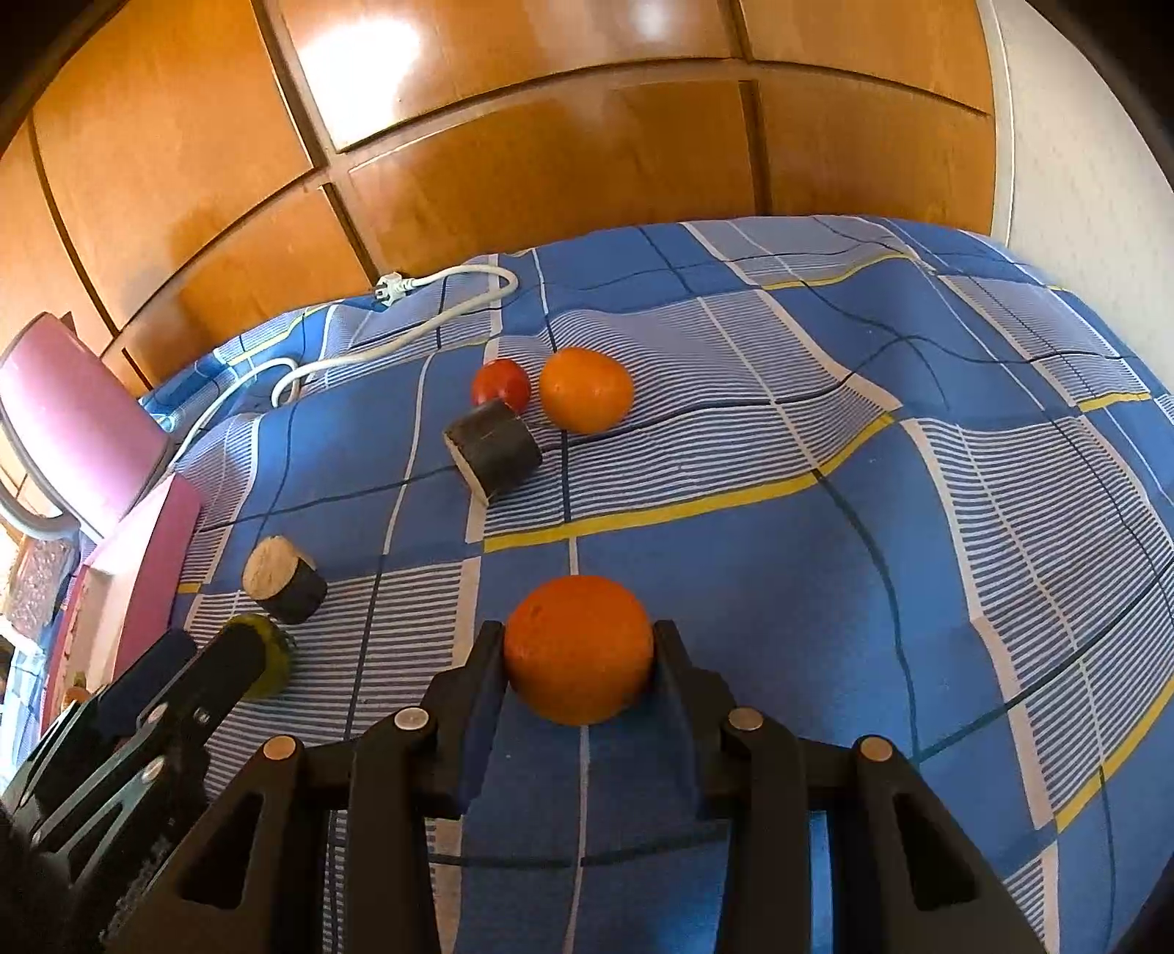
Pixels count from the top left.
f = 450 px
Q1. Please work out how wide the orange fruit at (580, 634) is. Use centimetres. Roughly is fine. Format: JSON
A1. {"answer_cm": 3}

